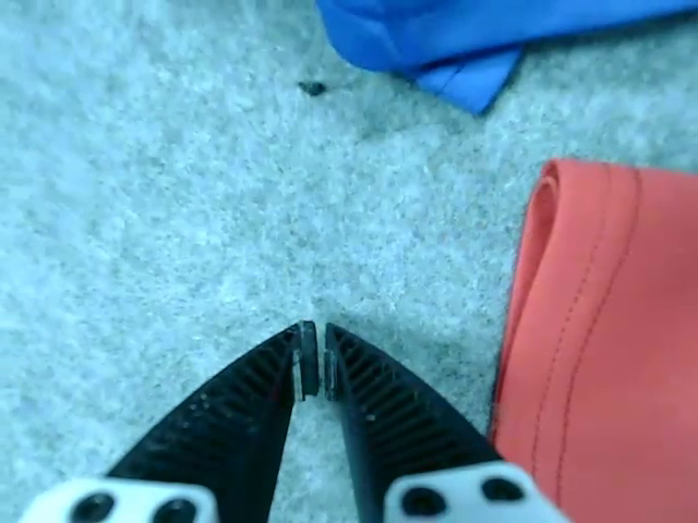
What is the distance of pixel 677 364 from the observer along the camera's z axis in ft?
0.371

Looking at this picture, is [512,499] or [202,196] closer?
[512,499]

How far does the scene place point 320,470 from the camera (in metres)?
0.128

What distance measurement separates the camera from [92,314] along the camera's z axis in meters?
0.130

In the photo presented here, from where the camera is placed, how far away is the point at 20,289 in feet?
0.431

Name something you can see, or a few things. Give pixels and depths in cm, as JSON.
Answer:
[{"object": "blue shirt", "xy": [469, 37], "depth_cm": 10.4}]

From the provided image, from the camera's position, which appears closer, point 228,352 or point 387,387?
point 387,387

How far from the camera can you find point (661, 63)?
0.375ft

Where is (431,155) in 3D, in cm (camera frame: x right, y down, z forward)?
(2.3, -2.4, 12.0)

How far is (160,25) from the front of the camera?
0.123 meters

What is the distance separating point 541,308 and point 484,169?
0.035 metres

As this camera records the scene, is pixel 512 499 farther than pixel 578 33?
No

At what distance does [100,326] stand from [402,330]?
0.079m

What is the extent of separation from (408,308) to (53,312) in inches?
3.65

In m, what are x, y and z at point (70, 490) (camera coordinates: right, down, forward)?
(-0.040, 0.035, 0.074)

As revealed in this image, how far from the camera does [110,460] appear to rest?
13.3cm

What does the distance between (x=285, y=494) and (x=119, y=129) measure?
0.103 m

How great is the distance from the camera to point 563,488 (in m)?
0.119
